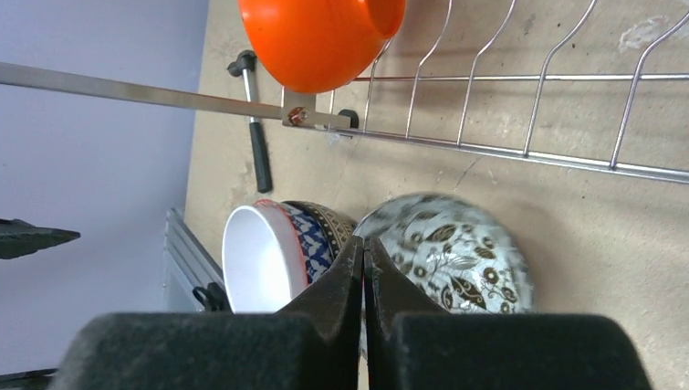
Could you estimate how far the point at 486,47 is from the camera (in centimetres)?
25.0

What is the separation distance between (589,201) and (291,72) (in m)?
0.182

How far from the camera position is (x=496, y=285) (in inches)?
7.58

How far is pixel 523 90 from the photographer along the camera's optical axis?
0.235 meters

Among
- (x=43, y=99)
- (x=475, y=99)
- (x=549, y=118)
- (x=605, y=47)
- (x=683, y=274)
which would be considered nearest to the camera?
(x=683, y=274)

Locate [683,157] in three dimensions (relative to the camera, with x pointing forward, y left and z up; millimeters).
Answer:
(177, -160, 18)

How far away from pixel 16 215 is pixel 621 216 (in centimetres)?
70.2

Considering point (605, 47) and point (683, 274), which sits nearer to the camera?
point (683, 274)

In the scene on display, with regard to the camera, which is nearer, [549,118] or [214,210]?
[549,118]

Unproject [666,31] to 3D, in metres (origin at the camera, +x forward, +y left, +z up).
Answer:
(0.180, -0.154, 0.078)

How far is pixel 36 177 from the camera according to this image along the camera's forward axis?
0.564 metres

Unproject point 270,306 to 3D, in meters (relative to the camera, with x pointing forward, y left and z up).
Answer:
(0.341, 0.063, -0.095)

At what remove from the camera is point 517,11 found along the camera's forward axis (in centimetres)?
23.4

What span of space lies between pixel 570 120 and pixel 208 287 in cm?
50.4

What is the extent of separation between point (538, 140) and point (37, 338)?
78.3 centimetres

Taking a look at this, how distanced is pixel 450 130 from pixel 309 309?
8.73 inches

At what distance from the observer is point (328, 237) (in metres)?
0.287

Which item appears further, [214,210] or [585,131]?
[214,210]

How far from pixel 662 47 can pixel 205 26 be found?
54.5 cm

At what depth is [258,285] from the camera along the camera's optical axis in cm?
34.5

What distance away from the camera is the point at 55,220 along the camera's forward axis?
0.599 metres

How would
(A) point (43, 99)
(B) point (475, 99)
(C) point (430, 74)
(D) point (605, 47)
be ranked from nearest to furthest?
(D) point (605, 47)
(B) point (475, 99)
(C) point (430, 74)
(A) point (43, 99)

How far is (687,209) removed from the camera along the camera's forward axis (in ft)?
0.578
